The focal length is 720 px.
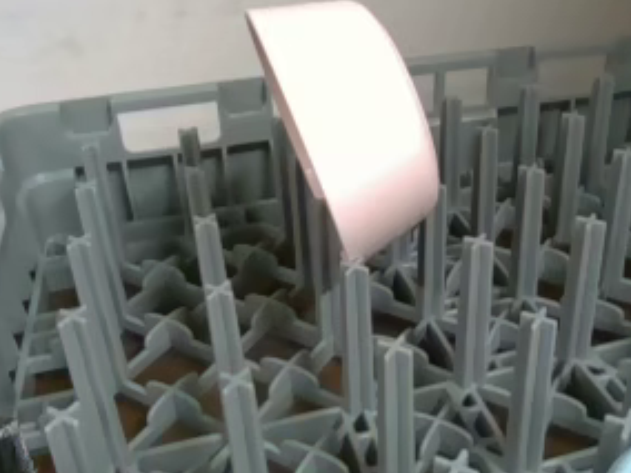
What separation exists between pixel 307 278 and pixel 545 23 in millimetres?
367

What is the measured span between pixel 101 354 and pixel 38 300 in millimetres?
107

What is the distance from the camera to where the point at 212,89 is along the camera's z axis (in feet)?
1.530

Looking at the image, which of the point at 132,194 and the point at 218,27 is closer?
the point at 132,194

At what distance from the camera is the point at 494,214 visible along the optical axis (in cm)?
46.1

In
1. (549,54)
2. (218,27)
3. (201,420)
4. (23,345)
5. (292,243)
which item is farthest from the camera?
(218,27)

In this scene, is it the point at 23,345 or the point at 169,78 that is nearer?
the point at 23,345

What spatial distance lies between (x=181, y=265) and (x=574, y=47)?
31.4 centimetres

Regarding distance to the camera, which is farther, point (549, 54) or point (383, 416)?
point (549, 54)

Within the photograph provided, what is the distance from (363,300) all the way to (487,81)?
26.5 cm

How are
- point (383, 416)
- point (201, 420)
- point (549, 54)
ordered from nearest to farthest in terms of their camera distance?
point (383, 416), point (201, 420), point (549, 54)

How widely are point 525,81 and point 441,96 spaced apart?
2.55 inches

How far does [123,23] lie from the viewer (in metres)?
0.573

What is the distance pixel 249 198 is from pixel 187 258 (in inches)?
2.78

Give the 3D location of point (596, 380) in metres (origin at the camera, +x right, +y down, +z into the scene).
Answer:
(0.131, 0.067, 0.331)

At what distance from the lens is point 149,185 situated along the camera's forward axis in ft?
1.567

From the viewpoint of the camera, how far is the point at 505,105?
504 mm

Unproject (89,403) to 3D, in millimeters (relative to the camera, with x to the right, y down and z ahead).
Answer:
(-85, 63, 286)

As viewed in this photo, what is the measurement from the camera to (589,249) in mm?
327

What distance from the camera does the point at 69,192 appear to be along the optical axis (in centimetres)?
46.1

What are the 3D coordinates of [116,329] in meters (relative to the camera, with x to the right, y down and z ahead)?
(-0.095, 0.045, 0.360)

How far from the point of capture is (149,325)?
385 mm

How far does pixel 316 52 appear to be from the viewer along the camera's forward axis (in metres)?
0.270
